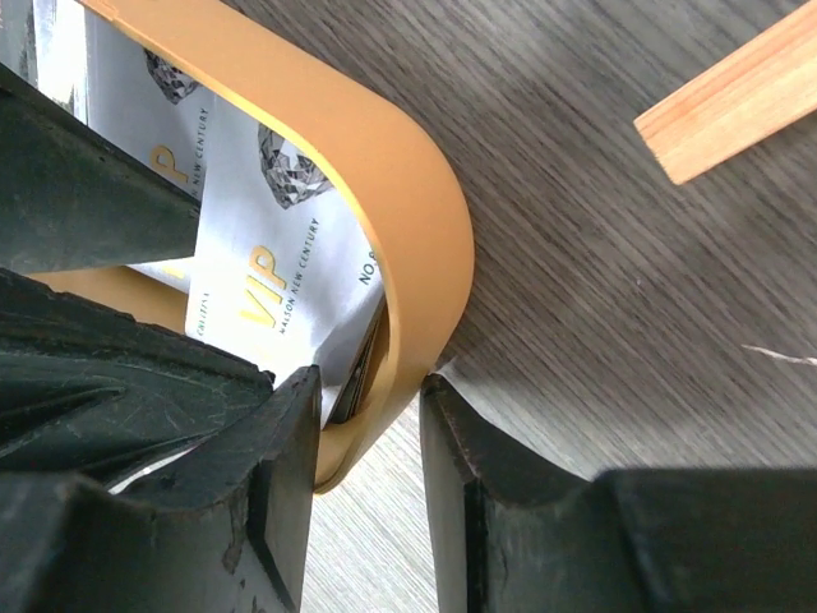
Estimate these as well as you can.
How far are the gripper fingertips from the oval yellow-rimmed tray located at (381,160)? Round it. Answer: 6 cm
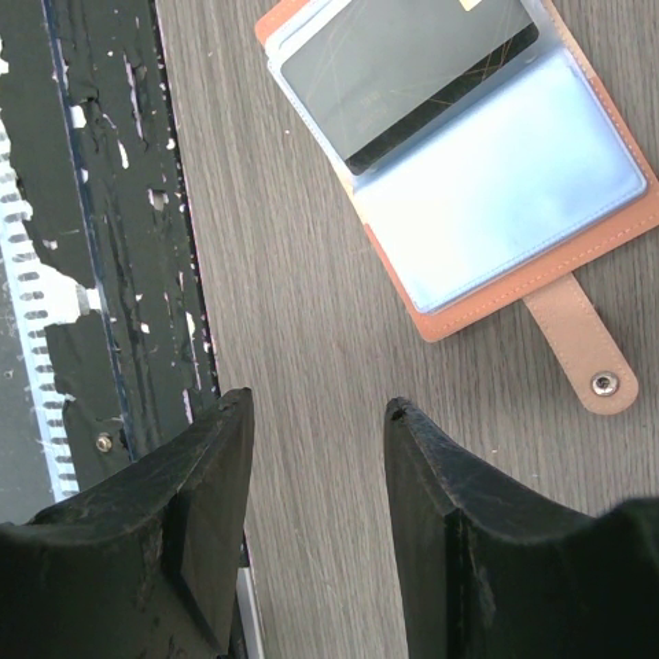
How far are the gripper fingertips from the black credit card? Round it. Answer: 15 cm
